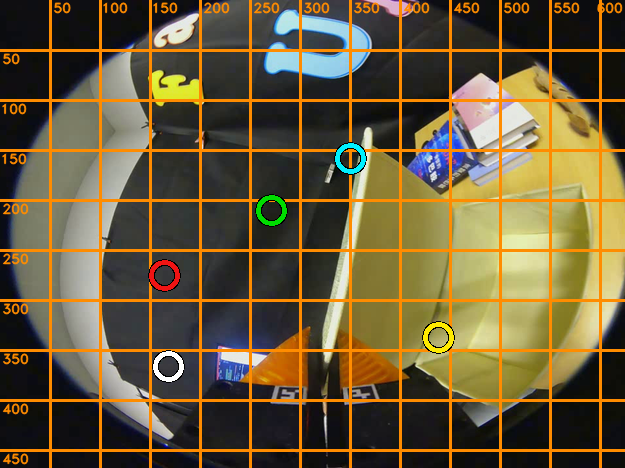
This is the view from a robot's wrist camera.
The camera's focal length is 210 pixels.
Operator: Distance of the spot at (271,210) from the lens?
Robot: about 0.94 m
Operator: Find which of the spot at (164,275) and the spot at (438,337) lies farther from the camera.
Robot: the spot at (164,275)
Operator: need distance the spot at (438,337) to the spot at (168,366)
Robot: about 1.14 m
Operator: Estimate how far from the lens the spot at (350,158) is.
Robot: about 0.96 m
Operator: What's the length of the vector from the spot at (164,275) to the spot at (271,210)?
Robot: about 0.61 m
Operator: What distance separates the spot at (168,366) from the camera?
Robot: about 0.65 m
